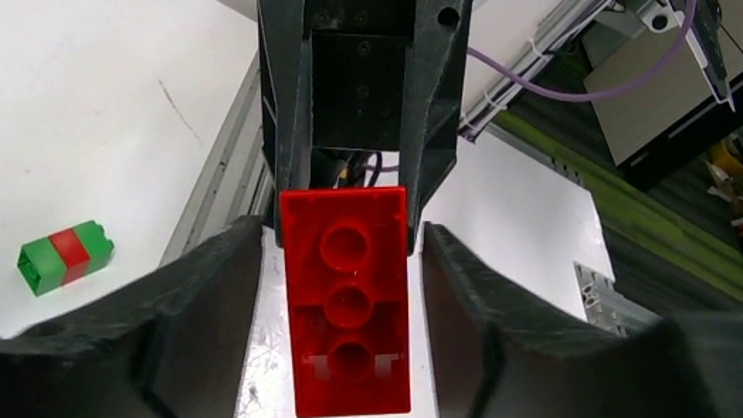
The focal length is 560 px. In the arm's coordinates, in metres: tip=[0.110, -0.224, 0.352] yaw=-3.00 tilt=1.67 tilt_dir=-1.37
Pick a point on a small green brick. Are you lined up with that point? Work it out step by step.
Small green brick: at (40, 264)
Spot straight below the gripper: (337, 231)
Error right in the image ≈ -0.089 m
Error up in the image ≈ 0.150 m, after correcting for the viewing angle (in raw pixels, the point is below the landing spot)
Image right, in the arm's axes = (cos(yaw), sin(yaw)) = (cos(-3.00), sin(-3.00)) = (-0.990, -0.141)
Image up, in the arm's axes = (-sin(yaw), cos(yaw)) = (0.141, -0.990)
Move = error right × image right + error up × image up = -0.089 × (-0.990, -0.141) + 0.150 × (0.141, -0.990) = (0.109, -0.136) m
Goal = tip + move = (0.110, -0.224) + (0.109, -0.136) = (0.219, -0.360) m
Length of the move = √(0.109² + (-0.136)²) = 0.174 m
Lined up (within 0.02 m)? 0.174 ≥ 0.02, so no
